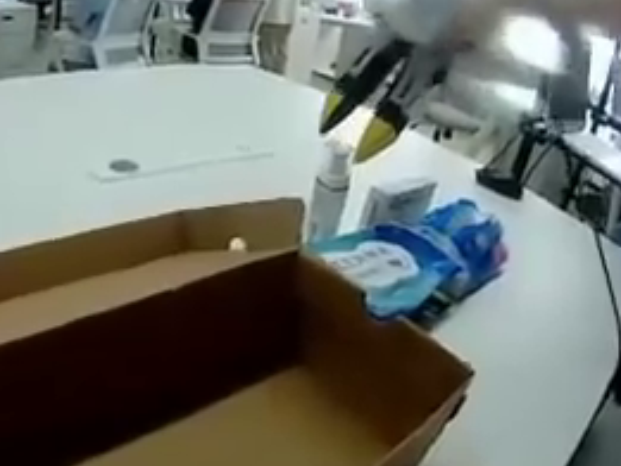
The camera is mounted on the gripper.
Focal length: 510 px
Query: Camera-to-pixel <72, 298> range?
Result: 30.7 cm
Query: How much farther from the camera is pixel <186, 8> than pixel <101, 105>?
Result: 215.9 cm
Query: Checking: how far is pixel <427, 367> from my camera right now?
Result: 29.7 cm
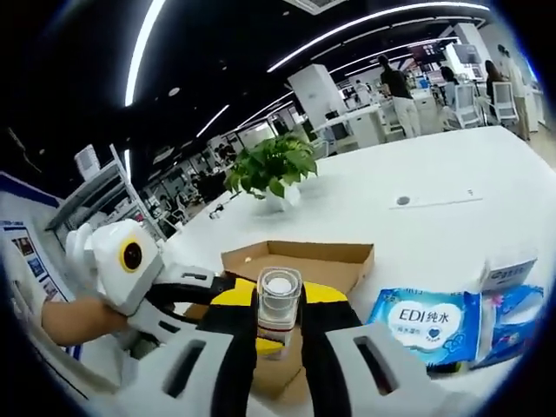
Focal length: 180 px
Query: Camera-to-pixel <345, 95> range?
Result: 501.1 cm
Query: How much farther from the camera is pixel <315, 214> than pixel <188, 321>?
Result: 49.6 cm
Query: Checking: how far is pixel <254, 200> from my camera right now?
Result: 108.7 cm
